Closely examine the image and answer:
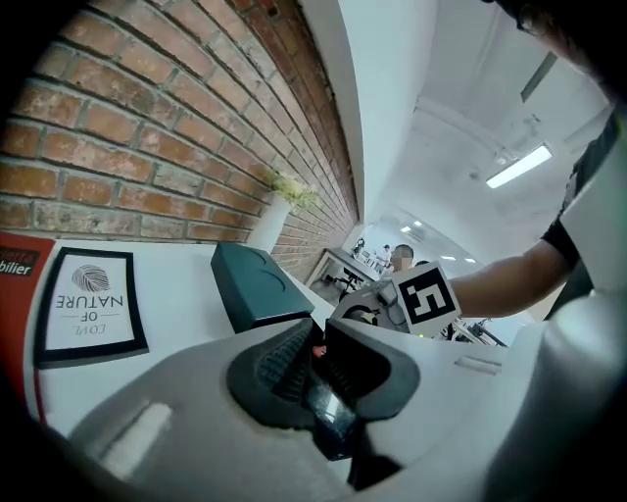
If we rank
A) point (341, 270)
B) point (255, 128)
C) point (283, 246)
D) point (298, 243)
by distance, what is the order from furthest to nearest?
1. point (341, 270)
2. point (298, 243)
3. point (283, 246)
4. point (255, 128)

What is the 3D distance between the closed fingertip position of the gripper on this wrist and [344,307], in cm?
12.5

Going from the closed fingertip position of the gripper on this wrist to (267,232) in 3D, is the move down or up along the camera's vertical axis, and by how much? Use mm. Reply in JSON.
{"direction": "up", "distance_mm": 105}

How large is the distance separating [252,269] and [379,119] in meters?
0.932

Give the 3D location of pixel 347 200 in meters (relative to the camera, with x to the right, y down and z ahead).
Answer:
(0.332, -0.498, 1.489)

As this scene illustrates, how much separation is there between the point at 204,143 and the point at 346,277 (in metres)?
3.602

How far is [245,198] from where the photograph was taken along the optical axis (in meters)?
0.449

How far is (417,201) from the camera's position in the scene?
2628mm

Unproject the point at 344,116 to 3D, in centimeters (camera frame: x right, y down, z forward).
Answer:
(12.3, -56.6, 50.4)

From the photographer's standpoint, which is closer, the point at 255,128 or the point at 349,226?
the point at 255,128

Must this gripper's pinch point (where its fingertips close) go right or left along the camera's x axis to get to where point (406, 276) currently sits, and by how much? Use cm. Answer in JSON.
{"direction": "right", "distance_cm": 10.1}

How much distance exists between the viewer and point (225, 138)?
28.2cm

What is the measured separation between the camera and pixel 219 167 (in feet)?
1.039

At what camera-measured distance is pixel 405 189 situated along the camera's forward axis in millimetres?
2722

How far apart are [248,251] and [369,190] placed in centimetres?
141.8

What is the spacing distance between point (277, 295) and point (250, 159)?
0.388 m

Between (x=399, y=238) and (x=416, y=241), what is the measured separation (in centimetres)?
59.2

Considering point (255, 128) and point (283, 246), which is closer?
point (255, 128)

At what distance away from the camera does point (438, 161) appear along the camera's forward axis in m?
2.059

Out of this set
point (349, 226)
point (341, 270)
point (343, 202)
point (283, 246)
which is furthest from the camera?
point (341, 270)

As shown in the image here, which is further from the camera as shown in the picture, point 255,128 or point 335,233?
point 335,233

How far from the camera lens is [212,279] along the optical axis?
0.294 m

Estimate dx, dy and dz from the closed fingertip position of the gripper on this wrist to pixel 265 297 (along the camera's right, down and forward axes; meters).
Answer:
(-0.098, 0.035, 0.138)

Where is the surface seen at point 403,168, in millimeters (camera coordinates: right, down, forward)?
(1909, -1745, 2723)

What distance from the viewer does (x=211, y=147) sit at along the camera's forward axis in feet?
0.874

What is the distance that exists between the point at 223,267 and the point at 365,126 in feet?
2.541

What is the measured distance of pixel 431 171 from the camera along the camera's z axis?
2.464m
